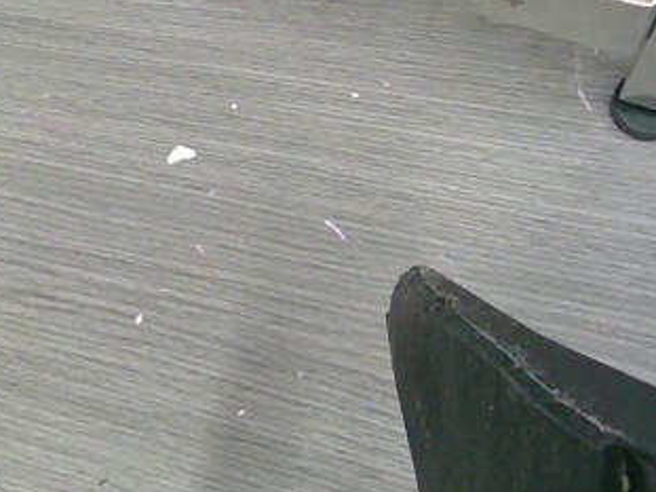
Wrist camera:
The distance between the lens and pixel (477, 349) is 112 mm.
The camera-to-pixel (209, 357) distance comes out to 317 mm.
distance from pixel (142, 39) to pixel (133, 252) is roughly 87 mm
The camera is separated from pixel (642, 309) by 307 mm.
